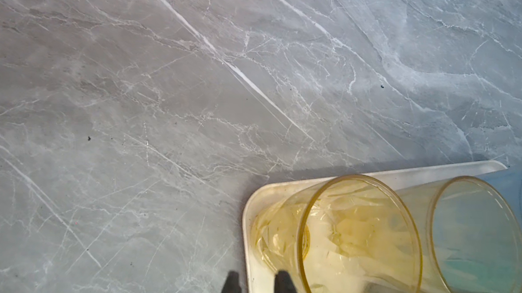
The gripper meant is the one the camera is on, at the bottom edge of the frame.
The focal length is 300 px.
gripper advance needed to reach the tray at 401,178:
230 mm
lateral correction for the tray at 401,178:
Right
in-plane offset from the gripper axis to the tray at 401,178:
176 mm to the right, then 135 mm down
